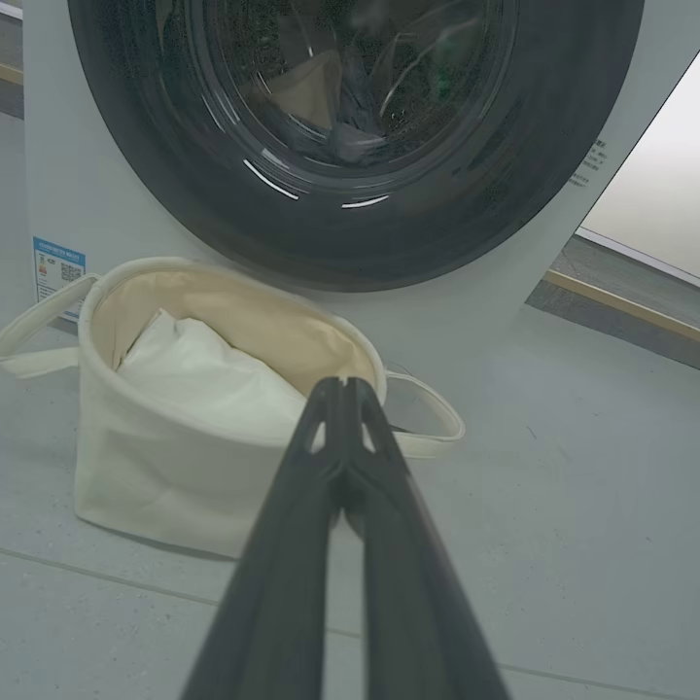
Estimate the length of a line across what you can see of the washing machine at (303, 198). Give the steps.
True size ≈ 63.6 cm
Opposite edges: (28, 198), (596, 198)
Size in the image = 596 - 28 = 568 px
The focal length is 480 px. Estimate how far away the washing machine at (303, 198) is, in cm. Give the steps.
Distance from the camera = focal length * true size / size in the image = 480 * 63.6 / 568 = 53.7 cm
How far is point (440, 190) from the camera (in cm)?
48.7
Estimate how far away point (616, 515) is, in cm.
79.4
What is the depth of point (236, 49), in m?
0.514
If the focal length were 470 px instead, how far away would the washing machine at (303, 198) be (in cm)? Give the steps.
Distance from the camera = focal length * true size / size in the image = 470 * 63.6 / 568 = 52.6 cm
